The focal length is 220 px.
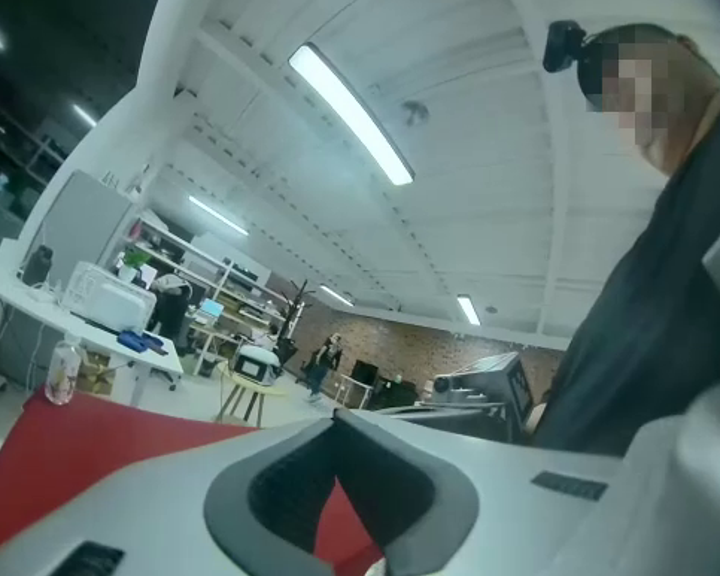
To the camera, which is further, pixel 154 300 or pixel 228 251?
pixel 228 251

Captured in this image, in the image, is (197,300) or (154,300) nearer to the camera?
(154,300)

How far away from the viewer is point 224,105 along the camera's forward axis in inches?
67.62

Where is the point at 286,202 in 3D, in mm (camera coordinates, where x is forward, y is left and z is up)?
(3166, 1068, 1302)

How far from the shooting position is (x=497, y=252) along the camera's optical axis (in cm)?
265.5

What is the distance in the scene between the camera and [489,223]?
227.5 centimetres

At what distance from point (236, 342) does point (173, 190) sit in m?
3.307

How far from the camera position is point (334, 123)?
1.759m

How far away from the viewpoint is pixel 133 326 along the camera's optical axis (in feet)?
2.628

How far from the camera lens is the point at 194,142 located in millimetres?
2098

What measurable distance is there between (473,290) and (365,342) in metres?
2.917

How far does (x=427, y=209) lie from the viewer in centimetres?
245.3

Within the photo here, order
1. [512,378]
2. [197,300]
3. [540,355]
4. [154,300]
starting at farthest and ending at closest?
[540,355] → [197,300] → [154,300] → [512,378]

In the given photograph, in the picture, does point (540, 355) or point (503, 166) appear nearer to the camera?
point (503, 166)

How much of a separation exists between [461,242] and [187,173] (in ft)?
14.634

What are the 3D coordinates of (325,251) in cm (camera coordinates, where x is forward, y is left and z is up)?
(432.3, 65.8, 71.8)

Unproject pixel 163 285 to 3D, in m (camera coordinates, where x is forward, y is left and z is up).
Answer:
(1.764, 1.951, 0.054)

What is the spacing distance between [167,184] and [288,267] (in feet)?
10.375

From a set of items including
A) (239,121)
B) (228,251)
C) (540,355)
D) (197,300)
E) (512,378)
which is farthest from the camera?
(228,251)

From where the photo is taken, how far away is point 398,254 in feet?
11.651

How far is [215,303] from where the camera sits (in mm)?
3189

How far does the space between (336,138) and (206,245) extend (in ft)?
13.887

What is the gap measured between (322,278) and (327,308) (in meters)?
1.442
